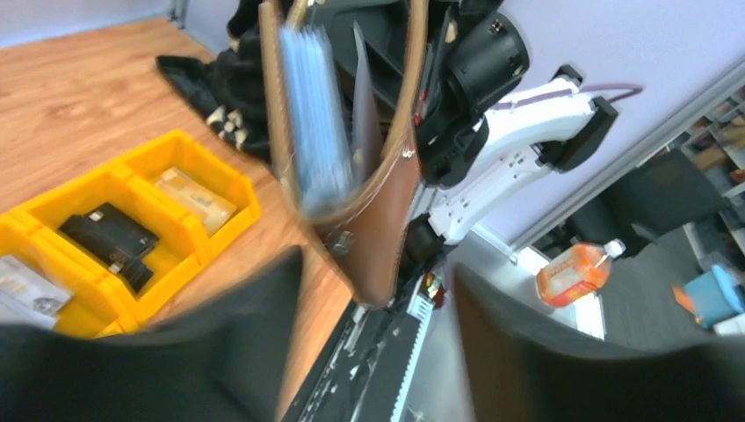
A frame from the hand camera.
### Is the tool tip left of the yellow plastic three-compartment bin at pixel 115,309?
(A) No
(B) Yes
(A) No

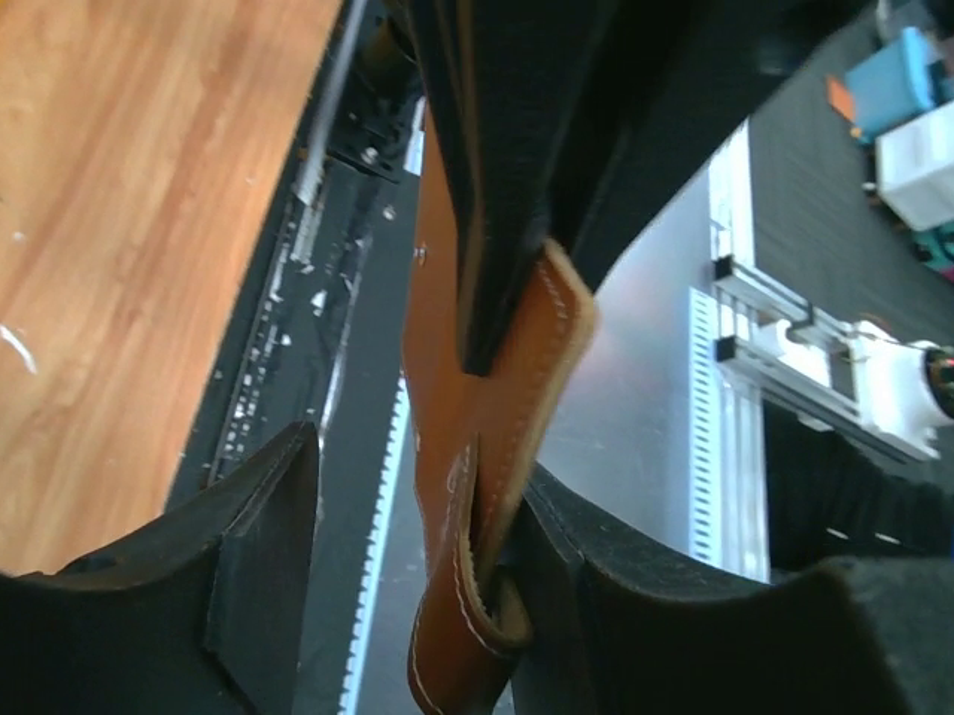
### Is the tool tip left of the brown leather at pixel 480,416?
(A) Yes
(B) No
(A) Yes

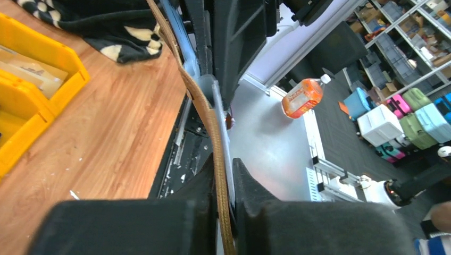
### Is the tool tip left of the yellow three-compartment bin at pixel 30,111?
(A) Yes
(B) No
(B) No

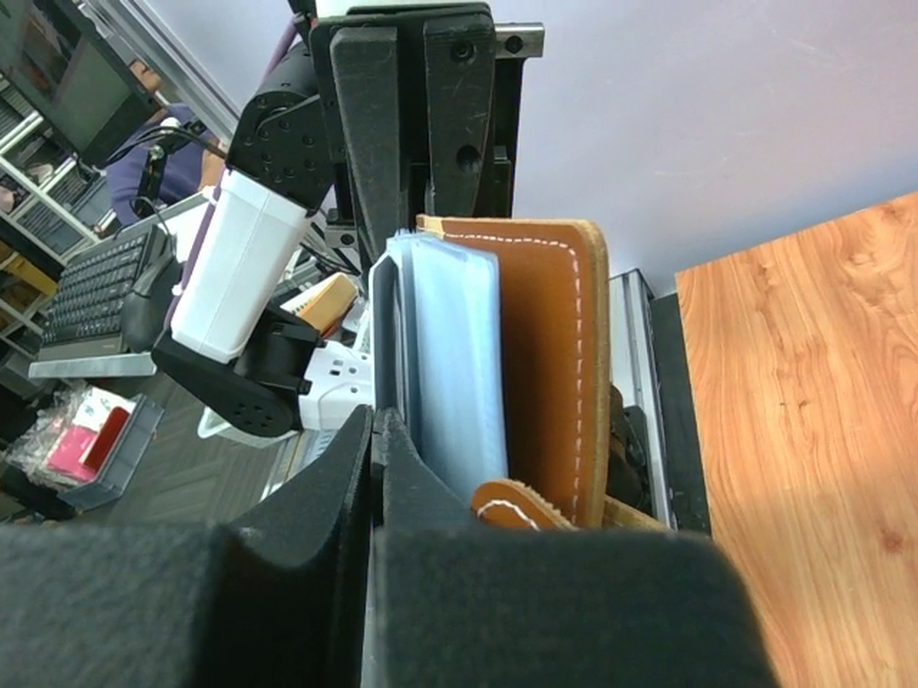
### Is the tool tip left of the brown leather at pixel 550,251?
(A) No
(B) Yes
(B) Yes

